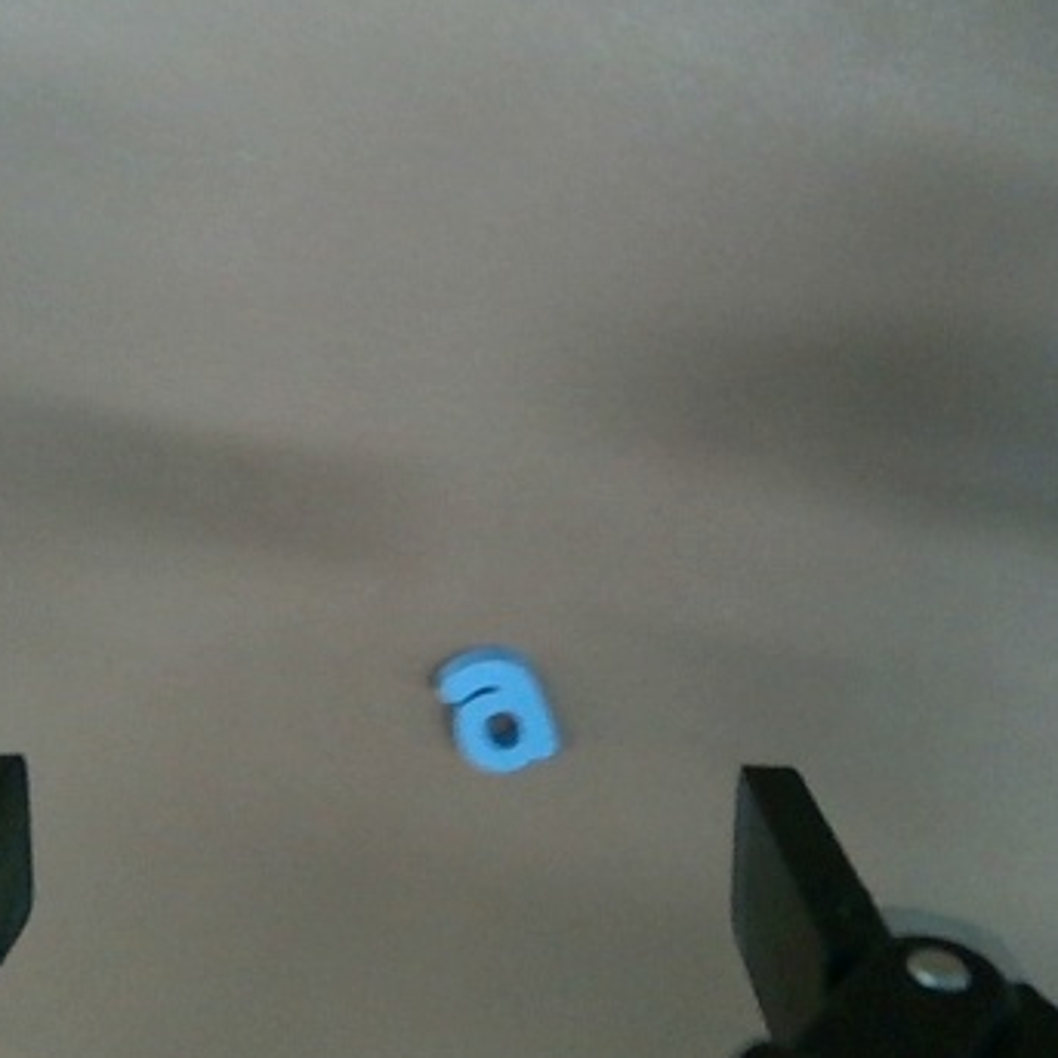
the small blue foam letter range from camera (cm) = 31
